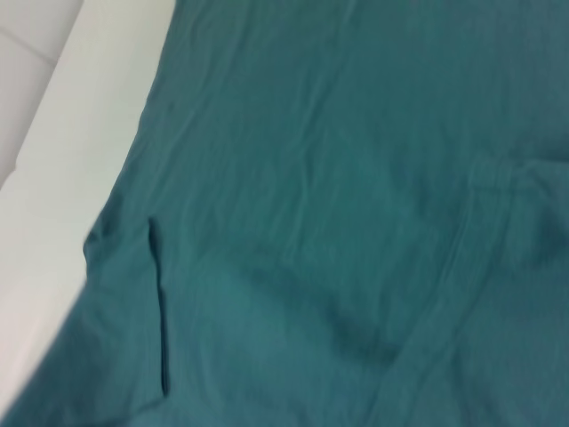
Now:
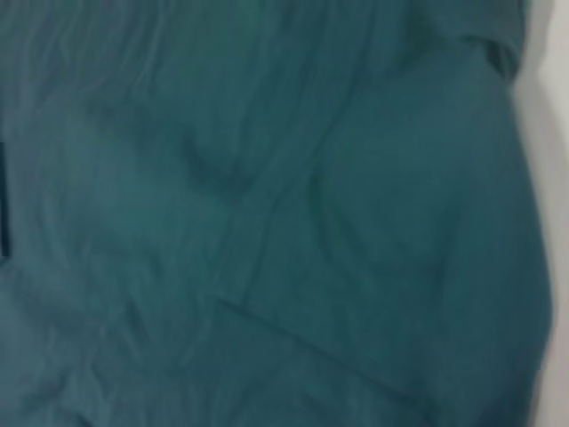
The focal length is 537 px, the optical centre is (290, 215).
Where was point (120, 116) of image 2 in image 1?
[268, 278]
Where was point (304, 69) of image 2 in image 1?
[440, 251]
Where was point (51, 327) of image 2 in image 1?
out of view
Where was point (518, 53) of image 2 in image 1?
out of view
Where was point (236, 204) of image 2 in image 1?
[381, 374]
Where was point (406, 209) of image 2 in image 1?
[555, 401]
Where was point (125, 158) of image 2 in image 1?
[274, 318]
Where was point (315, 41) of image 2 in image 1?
[449, 225]
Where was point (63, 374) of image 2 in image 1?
out of view
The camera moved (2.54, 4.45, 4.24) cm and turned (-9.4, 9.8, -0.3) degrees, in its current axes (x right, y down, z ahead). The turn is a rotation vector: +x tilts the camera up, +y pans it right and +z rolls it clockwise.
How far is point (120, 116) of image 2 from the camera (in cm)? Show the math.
In image 1: (268, 278)
Lens distortion: small
With the camera's turn undone = (268, 278) rotated by (9.4, -9.8, 0.3) degrees = (175, 189)
Disparity in y = 189 - 116 = 73 px
Pixels from centre = 189 - 215 = -26 px
Depth = (focal length × move down - pixels from centre × move ahead) / disparity = (537 × 4.45 - (-26) × 4.24) / 73 = (2389.65 - (-110.24)) / 73 = 2499.89 / 73 = 34.2 cm
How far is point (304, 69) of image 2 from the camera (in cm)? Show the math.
In image 1: (440, 251)
Lens distortion: small
With the camera's turn undone = (440, 251) rotated by (9.4, -9.8, 0.3) degrees = (345, 163)
Disparity in y = 163 - 69 = 94 px
Pixels from centre = 163 - 215 = -52 px
Depth = (focal length × move down - pixels from centre × move ahead) / disparity = (537 × 4.45 - (-52) × 4.24) / 94 = (2389.65 - (-220.48)) / 94 = 2610.13 / 94 = 27.8 cm
